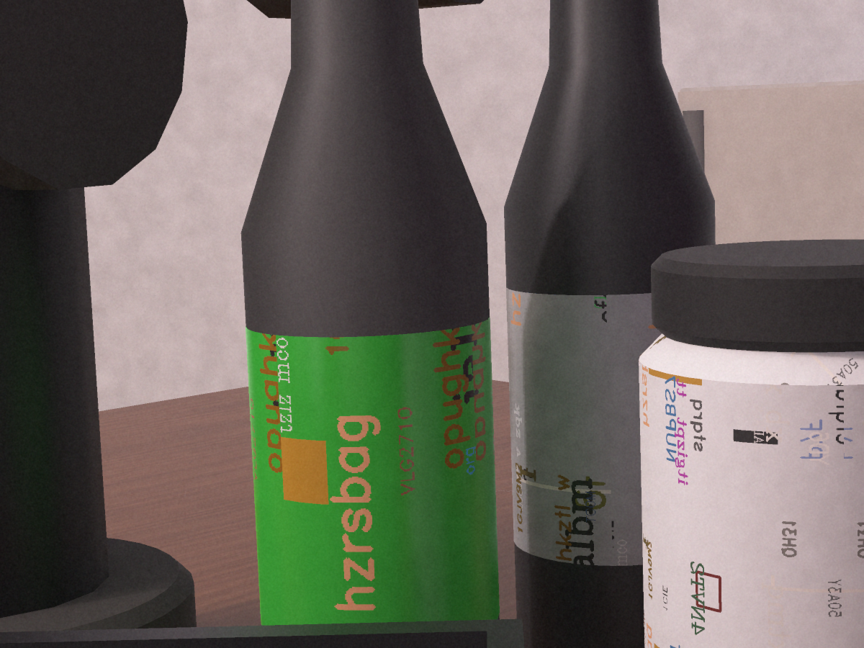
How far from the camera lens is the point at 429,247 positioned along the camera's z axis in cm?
36.3

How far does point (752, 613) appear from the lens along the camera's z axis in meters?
0.280

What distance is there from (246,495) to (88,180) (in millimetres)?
315

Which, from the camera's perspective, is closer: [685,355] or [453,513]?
[685,355]

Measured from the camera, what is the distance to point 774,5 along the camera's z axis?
2397mm

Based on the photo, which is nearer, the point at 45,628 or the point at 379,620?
the point at 379,620

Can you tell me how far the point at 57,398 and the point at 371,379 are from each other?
11.3 cm

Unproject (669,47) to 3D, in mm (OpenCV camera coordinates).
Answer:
(369, -430, 2459)

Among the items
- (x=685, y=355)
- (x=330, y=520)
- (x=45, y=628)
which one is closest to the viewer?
(x=685, y=355)

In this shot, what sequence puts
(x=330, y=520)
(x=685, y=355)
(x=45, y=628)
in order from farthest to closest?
(x=45, y=628), (x=330, y=520), (x=685, y=355)

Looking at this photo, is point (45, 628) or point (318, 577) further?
point (45, 628)

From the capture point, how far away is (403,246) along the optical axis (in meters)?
0.360

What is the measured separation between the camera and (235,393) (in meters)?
0.987

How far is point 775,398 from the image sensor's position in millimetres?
272

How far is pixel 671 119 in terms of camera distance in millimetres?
436

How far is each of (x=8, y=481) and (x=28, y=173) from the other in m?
0.084

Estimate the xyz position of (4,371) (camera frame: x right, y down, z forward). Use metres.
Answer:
(-0.114, 0.013, 0.420)

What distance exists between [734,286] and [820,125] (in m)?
1.838

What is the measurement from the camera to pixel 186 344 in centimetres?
282.1

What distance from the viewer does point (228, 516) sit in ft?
2.207

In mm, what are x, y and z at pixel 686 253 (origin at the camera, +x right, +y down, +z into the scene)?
(49, -14, 307)

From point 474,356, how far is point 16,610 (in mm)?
150

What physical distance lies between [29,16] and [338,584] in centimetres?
16.2
